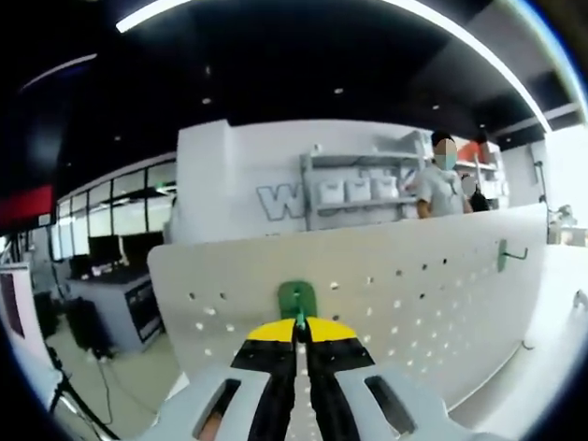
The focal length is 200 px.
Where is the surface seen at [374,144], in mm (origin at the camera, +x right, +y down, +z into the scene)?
(1203, -1153, 2667)

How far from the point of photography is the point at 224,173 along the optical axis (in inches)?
90.52

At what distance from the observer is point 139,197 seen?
9.424 ft

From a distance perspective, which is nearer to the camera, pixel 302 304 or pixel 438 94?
pixel 302 304

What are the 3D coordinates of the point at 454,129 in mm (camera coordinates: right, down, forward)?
(3019, -1752, 2529)

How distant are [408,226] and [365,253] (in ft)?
0.131

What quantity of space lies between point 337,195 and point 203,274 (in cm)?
198.4

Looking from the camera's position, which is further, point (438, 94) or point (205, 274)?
point (438, 94)

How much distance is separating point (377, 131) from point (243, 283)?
10.503 feet

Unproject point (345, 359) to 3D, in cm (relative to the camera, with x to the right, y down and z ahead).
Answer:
(2.0, 5.3, 6.1)

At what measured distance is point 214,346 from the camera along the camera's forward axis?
124 mm

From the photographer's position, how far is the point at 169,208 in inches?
115.91

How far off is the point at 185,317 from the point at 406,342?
0.612 feet

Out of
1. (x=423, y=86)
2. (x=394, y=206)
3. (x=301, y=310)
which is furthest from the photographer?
(x=394, y=206)

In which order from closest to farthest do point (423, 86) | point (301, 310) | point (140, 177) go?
point (301, 310) < point (423, 86) < point (140, 177)

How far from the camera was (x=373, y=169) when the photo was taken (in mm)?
2664

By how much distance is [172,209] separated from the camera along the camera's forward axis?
2115 millimetres

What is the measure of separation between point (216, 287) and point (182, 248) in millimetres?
36

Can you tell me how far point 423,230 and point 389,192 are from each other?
7.189 ft

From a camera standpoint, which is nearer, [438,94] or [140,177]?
[438,94]

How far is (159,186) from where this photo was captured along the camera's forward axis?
115.32 inches

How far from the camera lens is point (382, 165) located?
2.595m

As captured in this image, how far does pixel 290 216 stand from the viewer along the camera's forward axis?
2.605 meters
